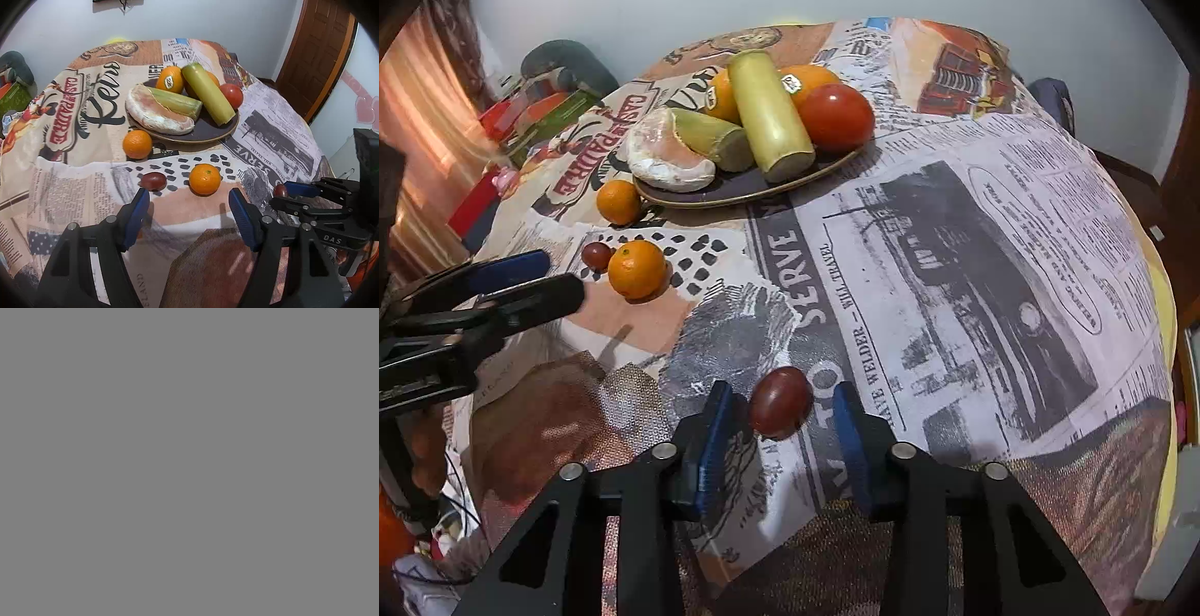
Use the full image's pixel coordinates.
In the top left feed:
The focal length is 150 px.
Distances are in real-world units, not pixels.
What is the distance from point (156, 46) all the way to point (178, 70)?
358mm

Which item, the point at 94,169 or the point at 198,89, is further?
the point at 198,89

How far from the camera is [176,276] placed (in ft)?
0.31

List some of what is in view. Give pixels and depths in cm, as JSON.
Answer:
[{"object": "cloth-covered table", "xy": [78, 142], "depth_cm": 17.6}, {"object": "plate", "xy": [201, 135], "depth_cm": 20.1}]

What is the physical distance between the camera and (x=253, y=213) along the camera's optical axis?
8.2 cm

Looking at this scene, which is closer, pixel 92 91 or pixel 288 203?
pixel 288 203

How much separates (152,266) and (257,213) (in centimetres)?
10.1

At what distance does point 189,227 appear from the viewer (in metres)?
0.13

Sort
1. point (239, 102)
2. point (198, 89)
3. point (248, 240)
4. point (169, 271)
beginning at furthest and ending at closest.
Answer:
point (239, 102), point (198, 89), point (169, 271), point (248, 240)

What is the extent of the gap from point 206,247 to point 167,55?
1.667 feet

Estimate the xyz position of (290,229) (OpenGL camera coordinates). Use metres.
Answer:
(0.060, -0.046, -0.063)

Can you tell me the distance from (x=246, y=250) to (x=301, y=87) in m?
2.13

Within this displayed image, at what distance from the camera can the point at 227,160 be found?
18.7cm

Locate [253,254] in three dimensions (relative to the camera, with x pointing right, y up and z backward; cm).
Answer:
(6.5, -10.3, -11.0)

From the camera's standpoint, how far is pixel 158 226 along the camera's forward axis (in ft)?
0.41

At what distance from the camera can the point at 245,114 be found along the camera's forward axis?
0.26 metres

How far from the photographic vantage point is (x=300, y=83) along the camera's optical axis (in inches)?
53.11

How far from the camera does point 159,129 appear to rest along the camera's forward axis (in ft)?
0.58
